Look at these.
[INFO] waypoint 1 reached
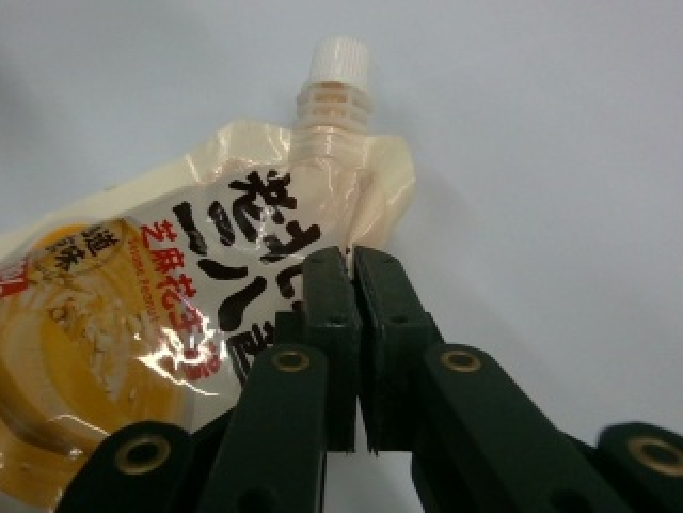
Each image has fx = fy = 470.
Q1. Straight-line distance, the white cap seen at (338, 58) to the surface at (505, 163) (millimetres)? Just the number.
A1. 66

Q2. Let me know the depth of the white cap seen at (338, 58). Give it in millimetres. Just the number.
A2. 119

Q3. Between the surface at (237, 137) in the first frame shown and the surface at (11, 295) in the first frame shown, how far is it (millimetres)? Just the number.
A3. 68

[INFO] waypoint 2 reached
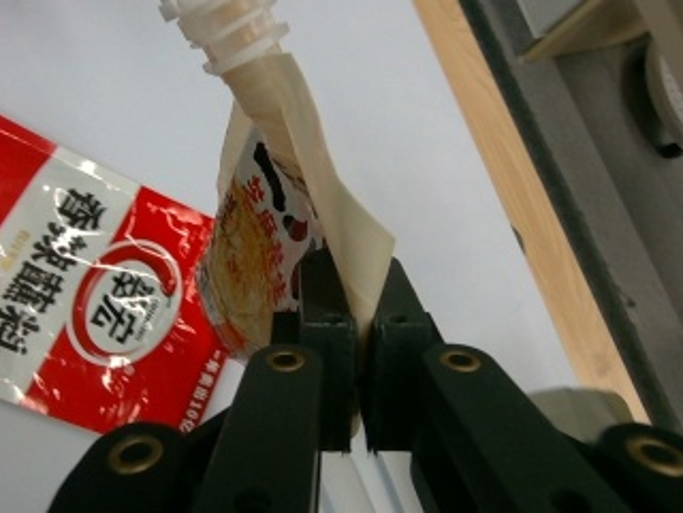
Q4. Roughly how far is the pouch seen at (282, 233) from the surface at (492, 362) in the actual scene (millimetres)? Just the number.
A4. 66

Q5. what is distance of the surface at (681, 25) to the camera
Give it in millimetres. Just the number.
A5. 1182

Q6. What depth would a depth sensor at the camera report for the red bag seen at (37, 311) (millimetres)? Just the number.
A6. 268

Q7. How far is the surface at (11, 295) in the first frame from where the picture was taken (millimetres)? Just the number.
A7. 105

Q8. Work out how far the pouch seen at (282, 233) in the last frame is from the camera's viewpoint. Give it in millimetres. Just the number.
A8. 122

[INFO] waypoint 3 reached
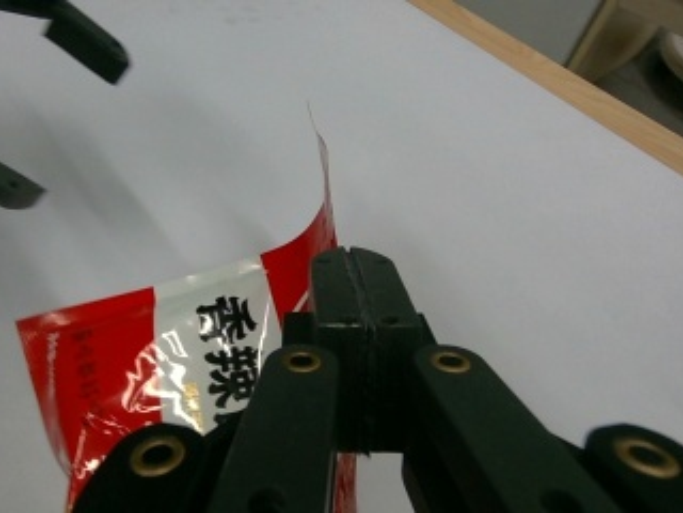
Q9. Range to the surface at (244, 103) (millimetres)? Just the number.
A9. 351

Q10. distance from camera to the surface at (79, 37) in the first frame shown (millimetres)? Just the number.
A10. 170

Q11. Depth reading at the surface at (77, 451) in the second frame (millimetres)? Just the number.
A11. 263

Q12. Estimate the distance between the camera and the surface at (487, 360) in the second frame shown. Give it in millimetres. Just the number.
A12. 73

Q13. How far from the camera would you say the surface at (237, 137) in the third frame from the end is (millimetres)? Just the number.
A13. 122

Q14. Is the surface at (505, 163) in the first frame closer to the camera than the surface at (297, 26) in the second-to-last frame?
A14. Yes

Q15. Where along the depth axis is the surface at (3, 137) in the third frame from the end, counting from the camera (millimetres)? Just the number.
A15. 148

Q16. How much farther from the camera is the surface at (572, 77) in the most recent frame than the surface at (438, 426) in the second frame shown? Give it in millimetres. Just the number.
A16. 413

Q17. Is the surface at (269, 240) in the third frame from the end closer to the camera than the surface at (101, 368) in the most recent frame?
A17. Yes

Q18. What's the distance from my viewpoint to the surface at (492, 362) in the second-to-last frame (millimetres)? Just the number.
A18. 73

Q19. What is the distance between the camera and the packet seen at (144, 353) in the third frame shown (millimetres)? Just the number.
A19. 208

